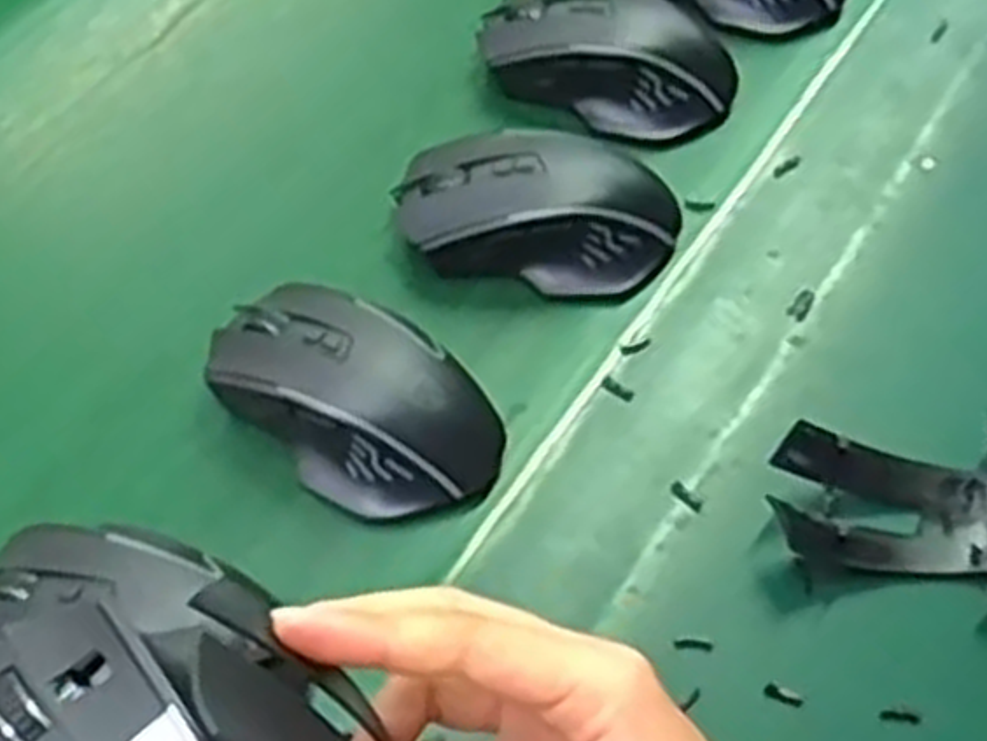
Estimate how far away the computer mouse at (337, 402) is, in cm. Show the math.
Edge pixels: (256, 298), (467, 503)
Physical size ≈ 11.1 cm
Size in the image = √((467 − 256)² + (503 − 298)²) = 294 px
Focal length ≈ 1380 px
Depth = focal length × physical size / size in the image = 1380 × 11.1 / 294 = 52.1 cm
